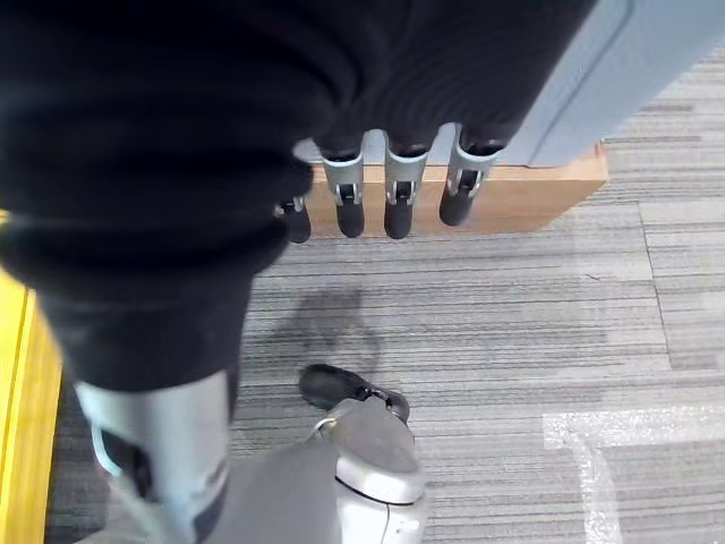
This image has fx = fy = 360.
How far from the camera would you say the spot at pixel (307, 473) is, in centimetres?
22.0 cm.
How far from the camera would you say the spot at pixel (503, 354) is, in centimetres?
56.9 cm.
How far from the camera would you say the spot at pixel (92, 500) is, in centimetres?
51.9 cm.
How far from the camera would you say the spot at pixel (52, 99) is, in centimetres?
4.3 cm.
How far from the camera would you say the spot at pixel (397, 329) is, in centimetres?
57.3 cm.
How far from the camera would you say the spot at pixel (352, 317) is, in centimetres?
56.6 cm.
